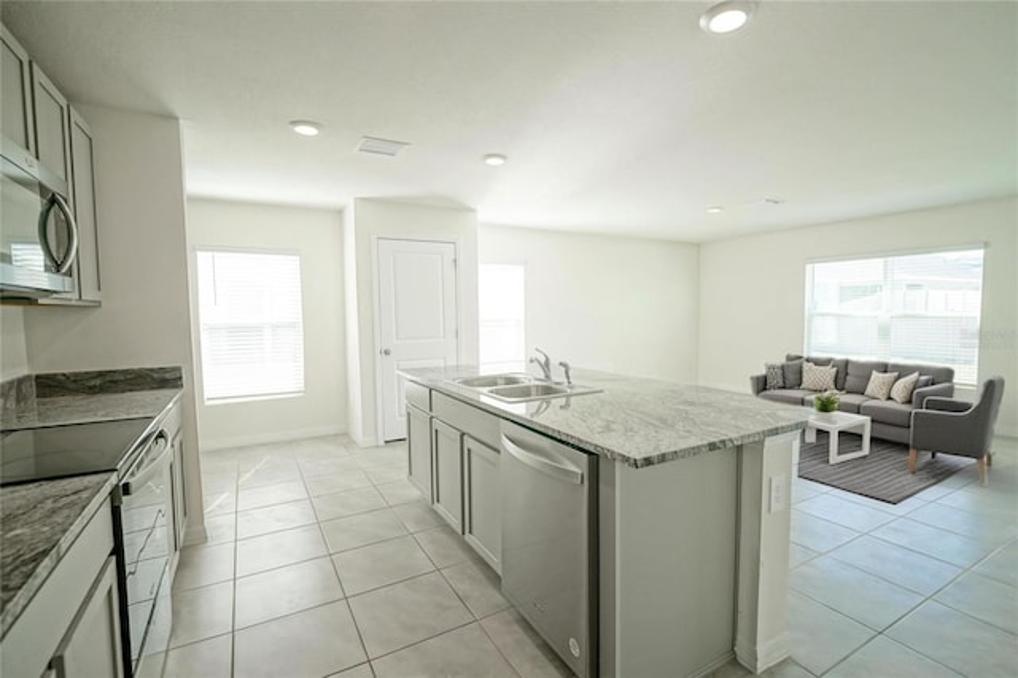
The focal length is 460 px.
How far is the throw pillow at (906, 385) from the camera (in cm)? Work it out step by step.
Endpoints: (916, 371), (902, 403)
True size ≈ 35.1 cm
Size in pixels = √((916 - 902)² + (403 - 371)²) = 35 px
Depth = focal length · true size / size in pixels = 460 · 35.1 / 35 = 461.3 cm
